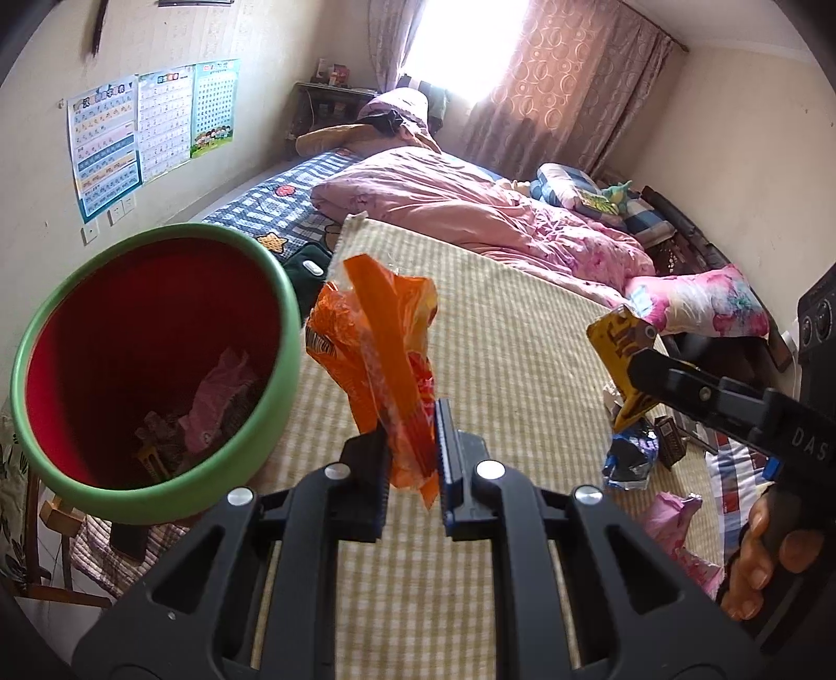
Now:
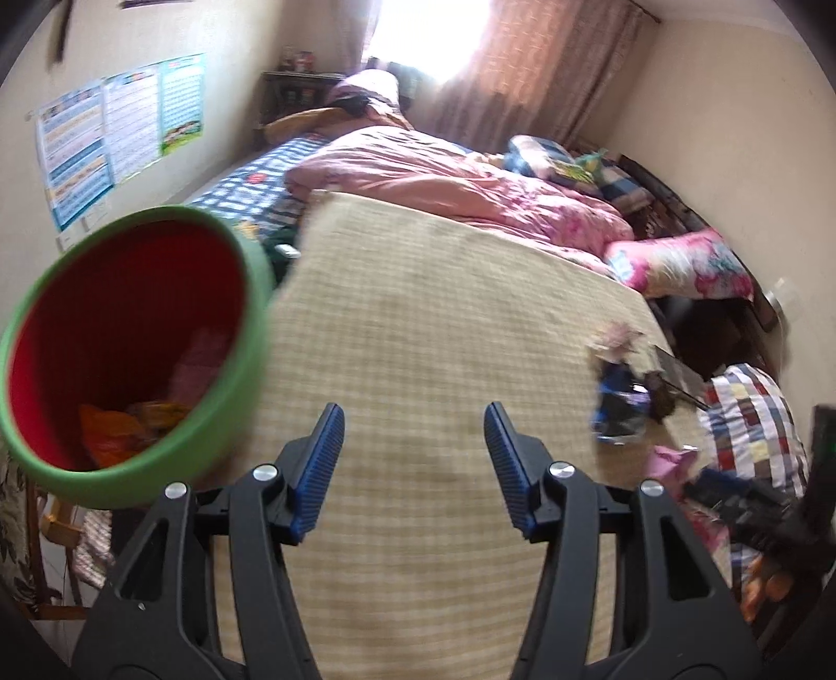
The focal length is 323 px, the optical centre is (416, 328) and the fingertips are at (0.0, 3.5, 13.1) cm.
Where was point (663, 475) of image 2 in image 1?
[665, 521]
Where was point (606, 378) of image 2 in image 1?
[620, 423]
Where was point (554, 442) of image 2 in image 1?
[567, 485]
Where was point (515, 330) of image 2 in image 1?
[534, 372]
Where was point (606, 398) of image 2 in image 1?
[618, 443]
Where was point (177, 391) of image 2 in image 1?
[200, 409]
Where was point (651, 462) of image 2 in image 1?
[656, 508]
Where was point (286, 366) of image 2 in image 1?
[305, 396]
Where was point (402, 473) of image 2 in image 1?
[414, 509]
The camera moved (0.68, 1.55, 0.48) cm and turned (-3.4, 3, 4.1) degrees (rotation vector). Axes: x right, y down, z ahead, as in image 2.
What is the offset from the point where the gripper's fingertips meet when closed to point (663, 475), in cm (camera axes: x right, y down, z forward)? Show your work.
In image 1: (665, 521)
Lens distortion: too large to triangulate
Estimated depth ≈ 19.5 cm
Right of the camera ≈ 21.3 cm
Down from the camera ≈ 12.7 cm
From the fingertips = (right, down, depth) - fingertips = (21.3, 12.7, 19.5) - (0.0, 3.5, 13.1) = (21.3, 9.2, 6.4) cm
Between the fingers? no
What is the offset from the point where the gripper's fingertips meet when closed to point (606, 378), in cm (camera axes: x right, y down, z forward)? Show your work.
In image 1: (620, 423)
Lens distortion: too large to triangulate
Estimated depth ≈ 28.8 cm
Right of the camera ≈ 19.6 cm
Down from the camera ≈ 5.2 cm
From the fingertips = (right, down, depth) - fingertips = (19.6, 5.2, 28.8) - (0.0, 3.5, 13.1) = (19.6, 1.7, 15.7) cm
Between the fingers? no
